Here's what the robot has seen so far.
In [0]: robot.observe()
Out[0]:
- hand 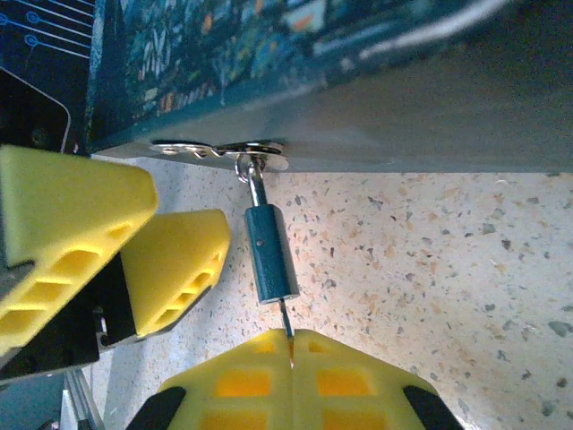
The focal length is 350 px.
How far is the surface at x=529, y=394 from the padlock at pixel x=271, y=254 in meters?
0.068 meters.
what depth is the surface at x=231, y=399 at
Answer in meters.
0.060 meters.
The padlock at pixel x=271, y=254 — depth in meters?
0.087 meters.
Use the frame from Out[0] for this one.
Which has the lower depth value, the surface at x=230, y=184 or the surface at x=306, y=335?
The surface at x=306, y=335.
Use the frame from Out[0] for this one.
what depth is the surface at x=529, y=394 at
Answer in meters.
0.080 meters.
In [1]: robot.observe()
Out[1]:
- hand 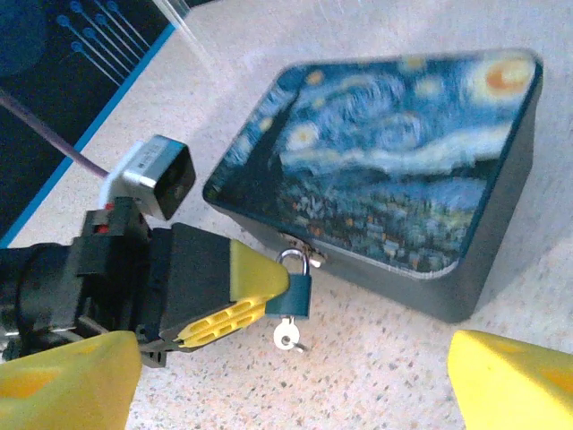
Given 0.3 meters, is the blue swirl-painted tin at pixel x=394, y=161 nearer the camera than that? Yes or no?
Yes.
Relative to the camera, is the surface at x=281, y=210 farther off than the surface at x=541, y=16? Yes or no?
No.
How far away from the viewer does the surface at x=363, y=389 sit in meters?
0.200 meters.
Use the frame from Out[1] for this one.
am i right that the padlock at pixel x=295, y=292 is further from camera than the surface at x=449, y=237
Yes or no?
Yes.
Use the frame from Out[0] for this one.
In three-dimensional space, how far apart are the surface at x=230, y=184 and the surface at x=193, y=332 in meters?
0.098 meters.
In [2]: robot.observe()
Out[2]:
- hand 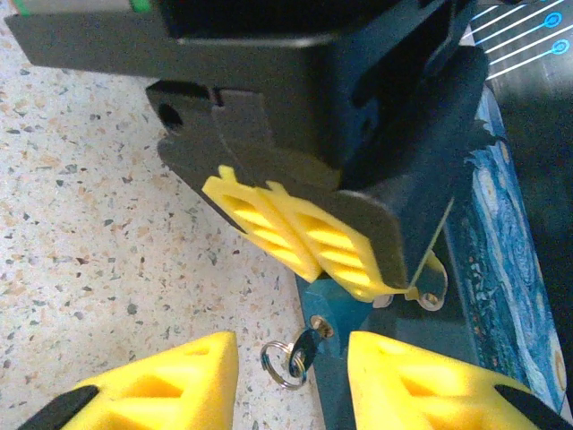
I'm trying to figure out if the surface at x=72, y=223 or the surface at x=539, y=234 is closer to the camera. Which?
The surface at x=72, y=223.
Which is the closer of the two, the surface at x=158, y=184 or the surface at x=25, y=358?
The surface at x=25, y=358.
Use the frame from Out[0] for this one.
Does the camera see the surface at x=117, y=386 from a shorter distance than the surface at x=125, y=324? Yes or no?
No.
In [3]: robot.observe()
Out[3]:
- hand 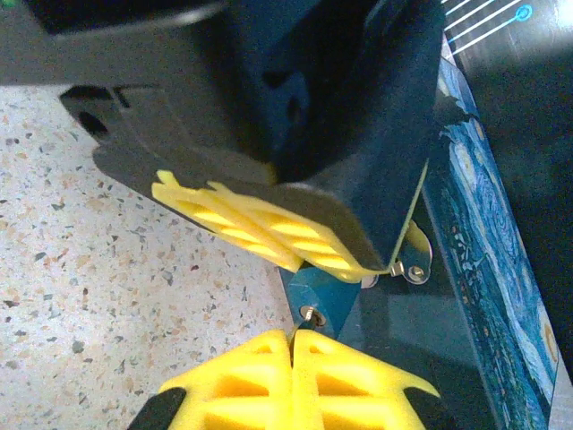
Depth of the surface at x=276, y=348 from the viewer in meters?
0.081 meters.
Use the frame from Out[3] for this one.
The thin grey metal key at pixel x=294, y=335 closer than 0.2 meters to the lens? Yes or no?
Yes.
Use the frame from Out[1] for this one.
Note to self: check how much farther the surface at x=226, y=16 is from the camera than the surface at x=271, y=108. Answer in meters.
0.353 meters.
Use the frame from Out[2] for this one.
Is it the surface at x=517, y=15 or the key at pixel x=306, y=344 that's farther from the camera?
The surface at x=517, y=15.
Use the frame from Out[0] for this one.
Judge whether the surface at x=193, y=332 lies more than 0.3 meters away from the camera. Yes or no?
No.
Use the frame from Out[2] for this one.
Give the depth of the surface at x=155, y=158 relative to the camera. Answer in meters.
0.136 meters.
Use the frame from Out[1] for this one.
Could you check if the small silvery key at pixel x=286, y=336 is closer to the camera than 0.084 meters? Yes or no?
No.
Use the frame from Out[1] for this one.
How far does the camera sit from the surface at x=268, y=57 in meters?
0.454 meters.
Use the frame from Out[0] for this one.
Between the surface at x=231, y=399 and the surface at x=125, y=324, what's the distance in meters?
0.115 meters.
